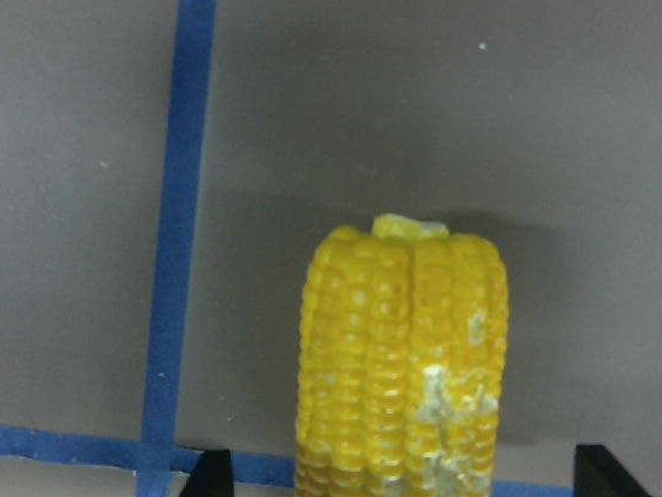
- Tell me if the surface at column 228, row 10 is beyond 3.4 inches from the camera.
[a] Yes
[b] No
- a
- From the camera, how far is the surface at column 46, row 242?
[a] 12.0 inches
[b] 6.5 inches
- b
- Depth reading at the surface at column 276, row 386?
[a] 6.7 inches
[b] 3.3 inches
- a
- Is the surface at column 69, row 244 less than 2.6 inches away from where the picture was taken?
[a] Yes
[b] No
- b
